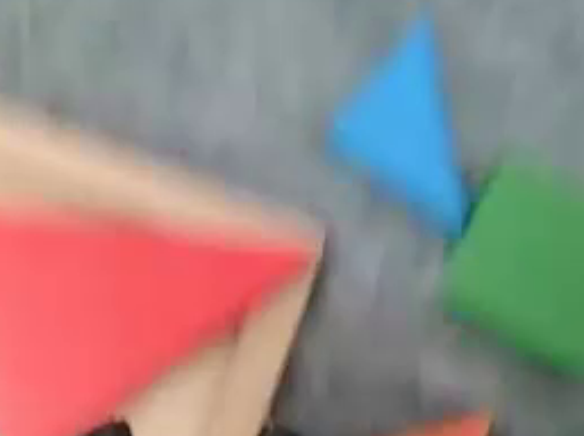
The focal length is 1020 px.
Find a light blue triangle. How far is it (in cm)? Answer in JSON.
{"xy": [398, 130], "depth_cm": 20.4}
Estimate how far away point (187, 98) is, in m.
0.207
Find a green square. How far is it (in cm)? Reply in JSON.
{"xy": [551, 266], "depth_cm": 20.2}
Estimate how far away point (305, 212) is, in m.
0.206
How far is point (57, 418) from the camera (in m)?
0.185
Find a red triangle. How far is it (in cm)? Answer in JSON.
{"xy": [53, 300], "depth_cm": 18.8}
